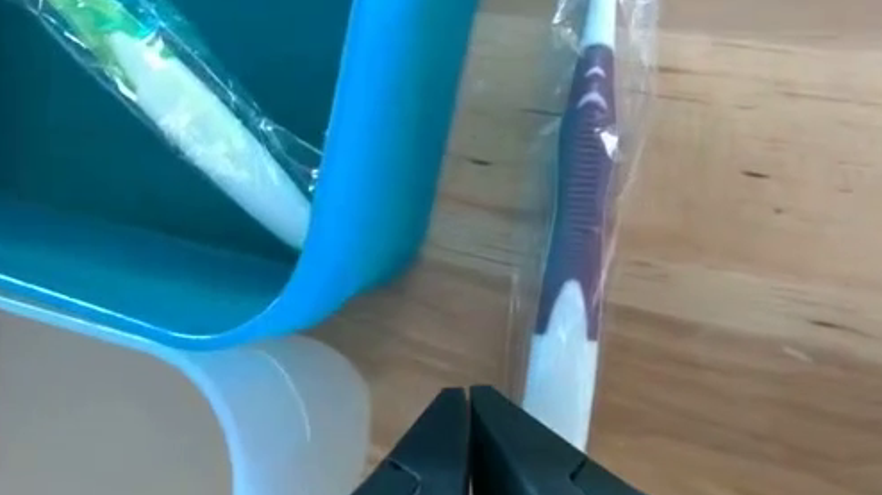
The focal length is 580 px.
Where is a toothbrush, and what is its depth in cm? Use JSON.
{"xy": [161, 84], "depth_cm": 12.8}
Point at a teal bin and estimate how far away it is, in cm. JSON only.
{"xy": [18, 192], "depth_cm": 17.7}
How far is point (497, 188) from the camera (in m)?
0.135
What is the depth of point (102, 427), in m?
0.170
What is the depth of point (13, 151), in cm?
17.7
